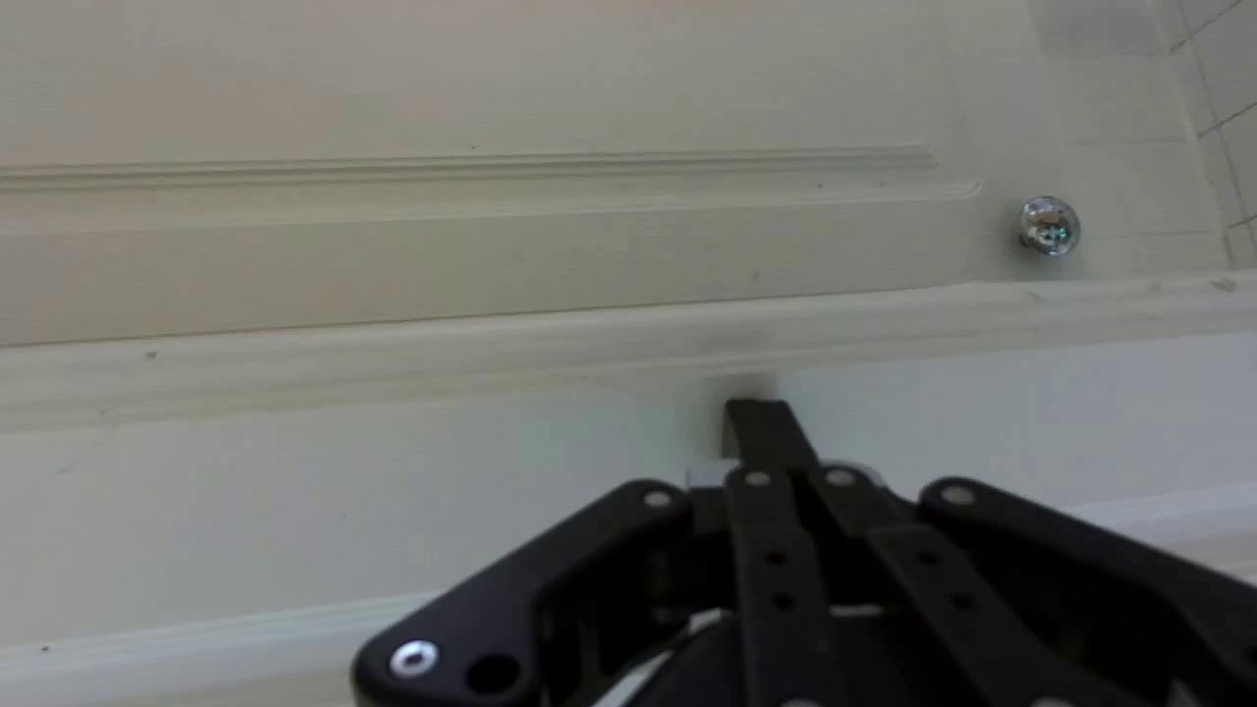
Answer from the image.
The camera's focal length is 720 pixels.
1. What distance is the panelled door from the camera at?
313 millimetres
2. Where along the depth axis is the shiny knob, counting from the camera?
356 millimetres
3. Judging by the image, how wide do you think the shiny knob is?
29 millimetres
